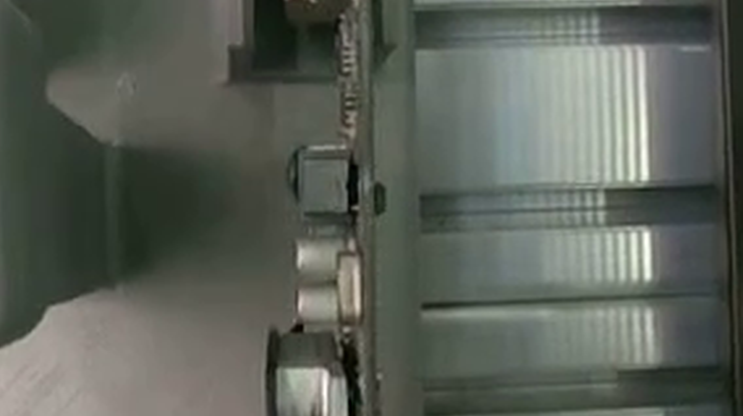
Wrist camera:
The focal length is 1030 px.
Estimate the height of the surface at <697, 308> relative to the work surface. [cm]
0.0
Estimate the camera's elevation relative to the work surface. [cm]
21.9
